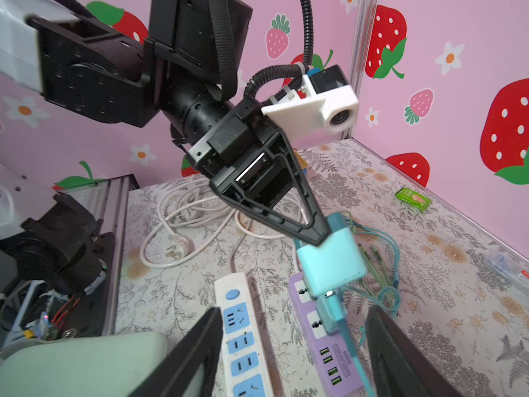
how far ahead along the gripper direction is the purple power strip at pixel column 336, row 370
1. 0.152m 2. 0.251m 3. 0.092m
3
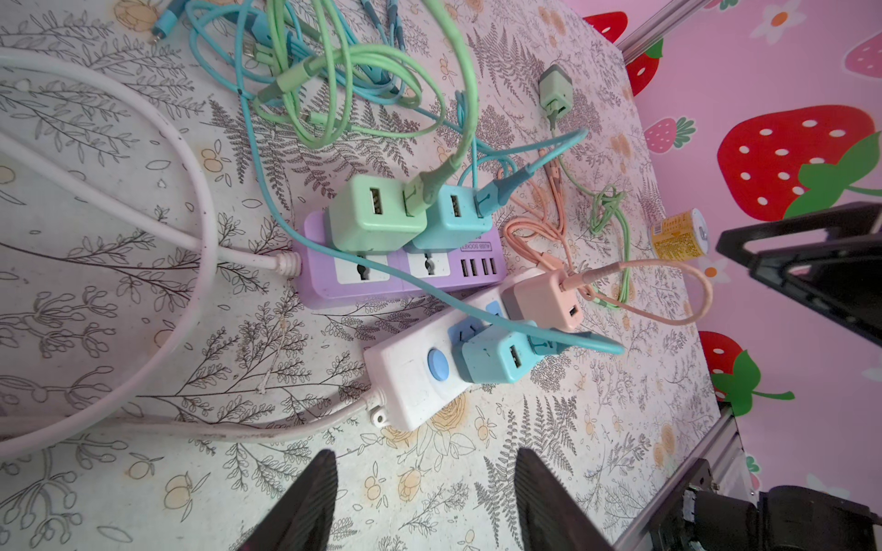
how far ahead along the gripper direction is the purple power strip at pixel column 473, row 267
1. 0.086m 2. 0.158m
2
